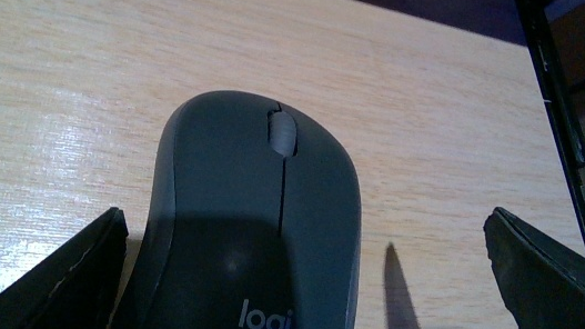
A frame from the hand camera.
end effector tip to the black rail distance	7 inches.
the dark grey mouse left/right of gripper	Left.
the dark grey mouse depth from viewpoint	4 inches.
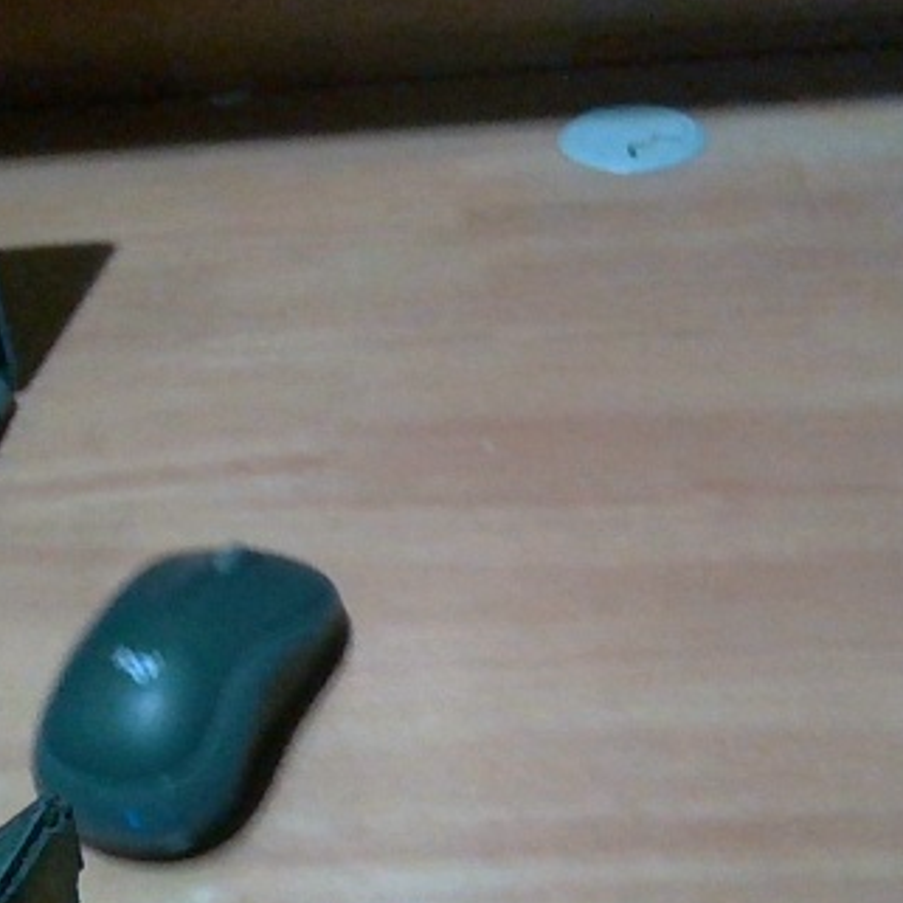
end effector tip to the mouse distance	7 inches.
